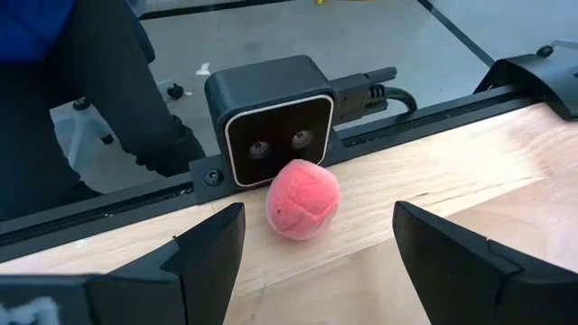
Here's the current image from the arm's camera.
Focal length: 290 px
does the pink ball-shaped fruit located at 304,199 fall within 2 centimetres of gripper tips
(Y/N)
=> Y
